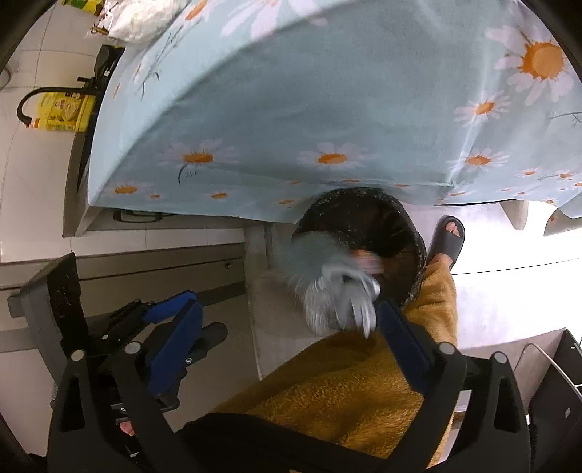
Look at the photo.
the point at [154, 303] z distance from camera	7 inches
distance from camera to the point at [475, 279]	25 inches
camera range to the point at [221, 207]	13 inches
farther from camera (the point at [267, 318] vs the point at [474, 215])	the point at [267, 318]
